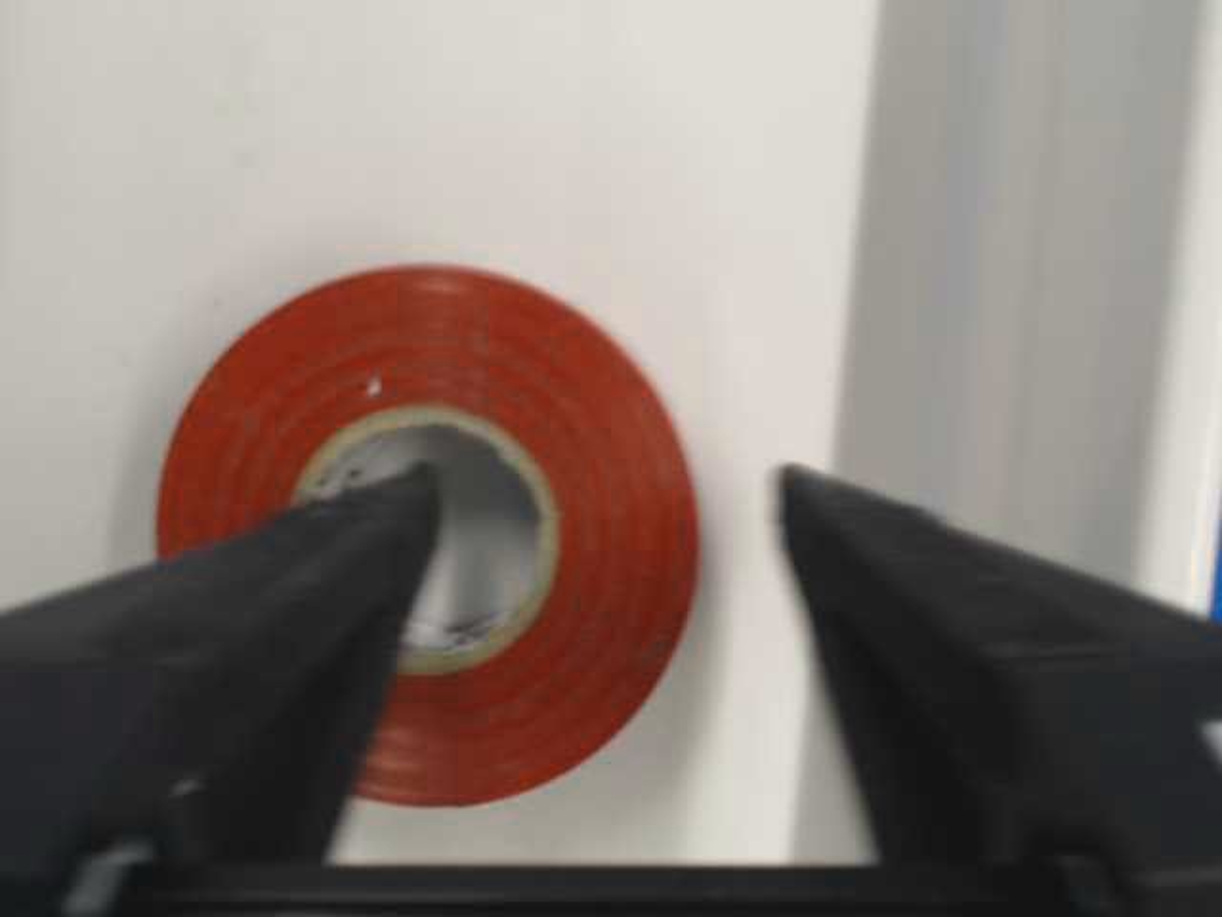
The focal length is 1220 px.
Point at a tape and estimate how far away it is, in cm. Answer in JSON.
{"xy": [594, 612], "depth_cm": 16.2}
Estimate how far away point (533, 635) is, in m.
0.16
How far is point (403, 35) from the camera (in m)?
0.18
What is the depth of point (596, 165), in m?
0.18
